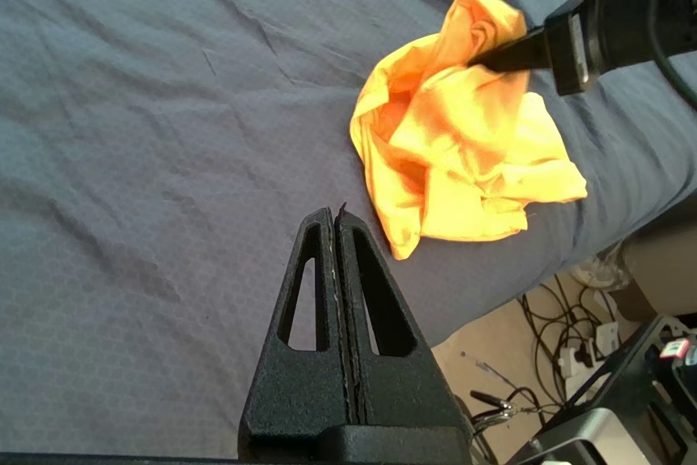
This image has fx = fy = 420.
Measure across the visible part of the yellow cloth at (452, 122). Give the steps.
Real size ≈ 20.1 cm
Endpoints: (420, 39), (497, 239)
Size in the image = √((497 − 420)² + (239 − 39)²) = 214 px
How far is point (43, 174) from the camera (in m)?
0.249
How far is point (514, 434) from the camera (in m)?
1.070
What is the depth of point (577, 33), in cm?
26.4
